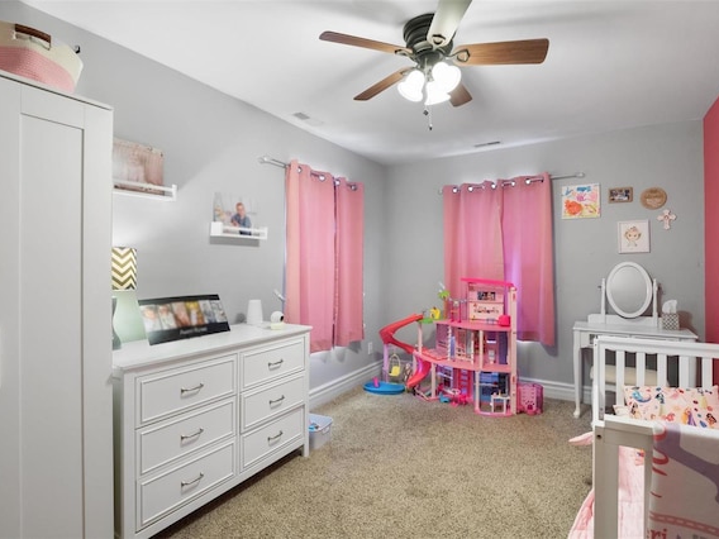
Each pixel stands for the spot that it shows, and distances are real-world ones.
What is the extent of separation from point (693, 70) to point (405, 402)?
10.4 ft

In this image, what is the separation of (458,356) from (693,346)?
191cm

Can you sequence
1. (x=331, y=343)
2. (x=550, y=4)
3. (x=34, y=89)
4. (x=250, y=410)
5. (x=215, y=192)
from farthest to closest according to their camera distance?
(x=331, y=343) → (x=215, y=192) → (x=250, y=410) → (x=550, y=4) → (x=34, y=89)

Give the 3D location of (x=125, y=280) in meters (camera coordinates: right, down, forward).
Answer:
(-1.22, 0.06, 2.10)

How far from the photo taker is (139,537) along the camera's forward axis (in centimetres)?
174

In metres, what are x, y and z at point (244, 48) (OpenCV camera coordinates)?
(-0.62, -1.21, 2.17)

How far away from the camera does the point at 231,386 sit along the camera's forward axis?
2.12 meters

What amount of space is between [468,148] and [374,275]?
1668mm

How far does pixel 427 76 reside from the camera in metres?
1.91

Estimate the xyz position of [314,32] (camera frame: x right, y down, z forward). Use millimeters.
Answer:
(-227, -1211, 2013)

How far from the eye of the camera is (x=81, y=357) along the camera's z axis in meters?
1.56

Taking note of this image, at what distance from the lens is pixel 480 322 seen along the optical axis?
3.54 metres

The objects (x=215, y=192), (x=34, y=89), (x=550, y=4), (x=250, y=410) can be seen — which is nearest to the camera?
(x=34, y=89)

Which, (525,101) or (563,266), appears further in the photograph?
(563,266)

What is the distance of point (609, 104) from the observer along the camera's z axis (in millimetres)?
2831

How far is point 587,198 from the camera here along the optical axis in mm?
3514

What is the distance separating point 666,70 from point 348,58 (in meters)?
1.92

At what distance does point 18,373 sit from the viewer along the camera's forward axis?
141 cm

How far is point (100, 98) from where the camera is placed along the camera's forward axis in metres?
2.10

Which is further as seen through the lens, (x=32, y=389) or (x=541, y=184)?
(x=541, y=184)

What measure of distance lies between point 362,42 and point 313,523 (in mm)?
2231

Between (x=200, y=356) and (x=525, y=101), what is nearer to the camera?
(x=200, y=356)

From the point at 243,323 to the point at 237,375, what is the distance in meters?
0.76
